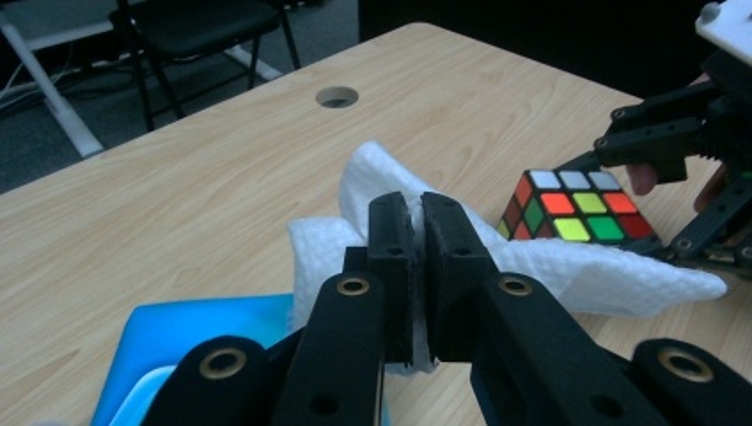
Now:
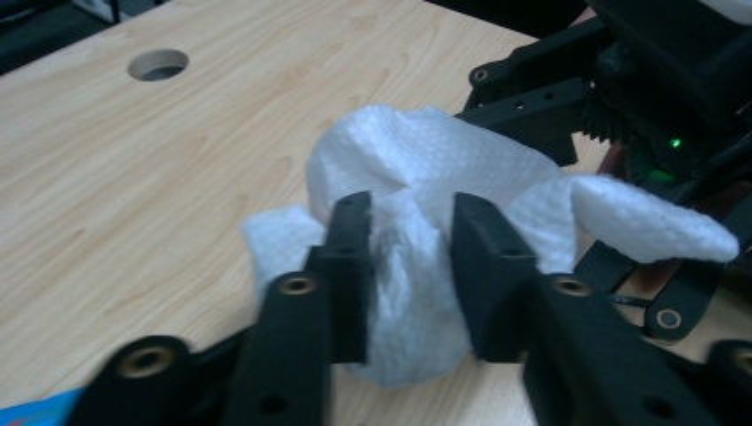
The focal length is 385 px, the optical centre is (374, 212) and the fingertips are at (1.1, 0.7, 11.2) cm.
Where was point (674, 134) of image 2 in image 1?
out of view
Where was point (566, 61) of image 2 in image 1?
[681, 107]
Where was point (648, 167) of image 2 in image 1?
[740, 170]
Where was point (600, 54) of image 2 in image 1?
[710, 102]
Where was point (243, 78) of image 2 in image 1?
[401, 112]
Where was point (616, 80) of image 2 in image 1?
[722, 118]
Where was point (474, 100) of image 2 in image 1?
[613, 129]
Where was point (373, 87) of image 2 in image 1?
[502, 127]
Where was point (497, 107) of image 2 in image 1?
[632, 133]
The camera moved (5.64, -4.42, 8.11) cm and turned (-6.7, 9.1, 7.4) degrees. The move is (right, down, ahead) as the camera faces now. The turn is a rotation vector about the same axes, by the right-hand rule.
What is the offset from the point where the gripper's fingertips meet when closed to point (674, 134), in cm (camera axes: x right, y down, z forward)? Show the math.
Same point in image 1: out of view, so can't triangulate
Depth ≈ 11.8 cm
Right of the camera = (x - centre x) * depth / focal length = (674 - 374) * 11.8 / 385 = 9.2 cm
Down from the camera = (y - centre y) * depth / focal length = (134 - 212) * 11.8 / 385 = -2.4 cm
Offset = (right, down, depth) - fingertips = (9.2, -2.4, 11.8) - (1.1, 0.7, 11.2) = (8.1, -3.1, 0.6) cm
Between the fingers? no
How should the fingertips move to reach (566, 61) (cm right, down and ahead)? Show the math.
Same point in image 1: (681, 107)
Lens distortion: small, but the point shifts too little to triangulate reliably
Depth ≈ 14.1 cm
Right of the camera = (x - centre x) * depth / focal length = (566 - 374) * 14.1 / 385 = 7.0 cm
Down from the camera = (y - centre y) * depth / focal length = (61 - 212) * 14.1 / 385 = -5.5 cm
Offset = (right, down, depth) - fingertips = (7.0, -5.5, 14.1) - (1.1, 0.7, 11.2) = (5.9, -6.2, 2.9) cm
Between the fingers? no
